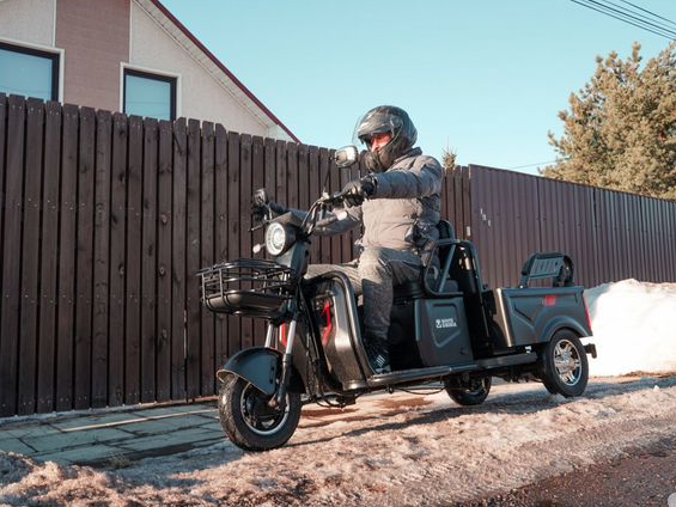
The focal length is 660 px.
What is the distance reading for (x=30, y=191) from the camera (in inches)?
221

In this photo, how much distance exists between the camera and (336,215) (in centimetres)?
489

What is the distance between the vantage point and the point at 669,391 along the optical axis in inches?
216

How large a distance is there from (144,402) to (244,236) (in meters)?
1.89

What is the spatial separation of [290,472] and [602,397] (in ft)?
10.7

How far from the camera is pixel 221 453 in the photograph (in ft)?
12.6

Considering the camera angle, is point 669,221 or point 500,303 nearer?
point 500,303

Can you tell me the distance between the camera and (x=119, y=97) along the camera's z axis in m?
13.2

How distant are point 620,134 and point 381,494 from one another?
2672 cm

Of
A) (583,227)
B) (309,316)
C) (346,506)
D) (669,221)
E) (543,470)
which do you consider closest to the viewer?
(346,506)

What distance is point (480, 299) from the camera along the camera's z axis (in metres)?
5.00

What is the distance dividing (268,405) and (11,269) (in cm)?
289

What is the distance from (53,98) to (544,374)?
1067cm

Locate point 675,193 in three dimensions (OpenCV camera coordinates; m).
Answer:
(12.85, -2.30, 24.66)

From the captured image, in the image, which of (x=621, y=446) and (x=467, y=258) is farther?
(x=467, y=258)

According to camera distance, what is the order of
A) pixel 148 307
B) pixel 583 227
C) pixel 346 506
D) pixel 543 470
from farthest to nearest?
1. pixel 583 227
2. pixel 148 307
3. pixel 543 470
4. pixel 346 506

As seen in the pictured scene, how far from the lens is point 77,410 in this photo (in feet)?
18.6

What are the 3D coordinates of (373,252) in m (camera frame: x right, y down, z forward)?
(0.23, 0.00, 4.30)

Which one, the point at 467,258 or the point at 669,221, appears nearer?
the point at 467,258

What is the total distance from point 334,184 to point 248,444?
444 centimetres

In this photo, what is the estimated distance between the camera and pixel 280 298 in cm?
381

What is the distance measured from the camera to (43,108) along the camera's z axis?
226 inches

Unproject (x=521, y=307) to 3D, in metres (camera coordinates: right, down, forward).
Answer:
(1.42, 0.42, 5.07)
